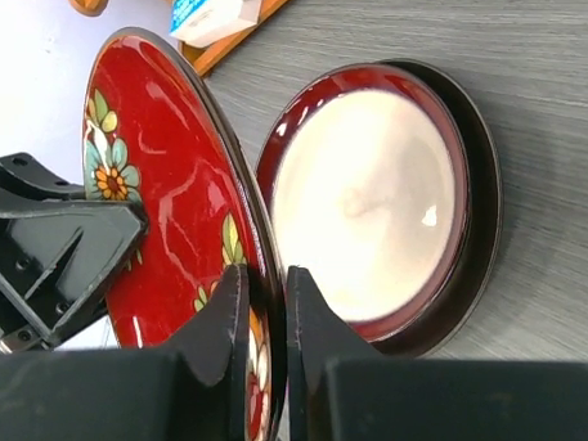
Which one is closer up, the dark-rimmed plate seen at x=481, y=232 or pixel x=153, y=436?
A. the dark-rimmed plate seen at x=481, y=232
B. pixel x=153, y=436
B

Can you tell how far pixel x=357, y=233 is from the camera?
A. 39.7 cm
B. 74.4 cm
A

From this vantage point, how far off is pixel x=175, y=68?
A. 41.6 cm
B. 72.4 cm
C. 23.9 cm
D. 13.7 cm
D

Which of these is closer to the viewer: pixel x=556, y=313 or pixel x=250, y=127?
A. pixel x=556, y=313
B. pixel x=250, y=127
A

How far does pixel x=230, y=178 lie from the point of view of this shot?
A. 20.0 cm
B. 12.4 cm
B

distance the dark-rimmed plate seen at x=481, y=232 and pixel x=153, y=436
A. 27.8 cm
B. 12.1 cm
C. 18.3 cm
A

